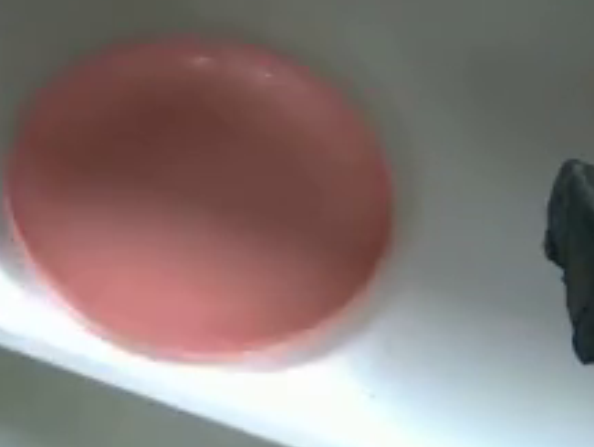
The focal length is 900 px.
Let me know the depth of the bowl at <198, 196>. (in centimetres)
It's roughly 36.4cm from the lens.
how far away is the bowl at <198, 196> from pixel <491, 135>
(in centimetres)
Straight line: 14.9cm.
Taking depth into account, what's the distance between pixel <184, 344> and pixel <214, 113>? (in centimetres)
Straight line: 10.8cm.
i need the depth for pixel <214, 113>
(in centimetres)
It's about 38.6cm away.
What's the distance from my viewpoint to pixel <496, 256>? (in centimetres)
39.0cm, roughly.
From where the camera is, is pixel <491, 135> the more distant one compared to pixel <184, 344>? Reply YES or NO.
YES
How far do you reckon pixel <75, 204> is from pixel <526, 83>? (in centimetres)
My estimate is 23.3cm.
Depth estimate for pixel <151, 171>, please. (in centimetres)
Its depth is about 36.7cm.
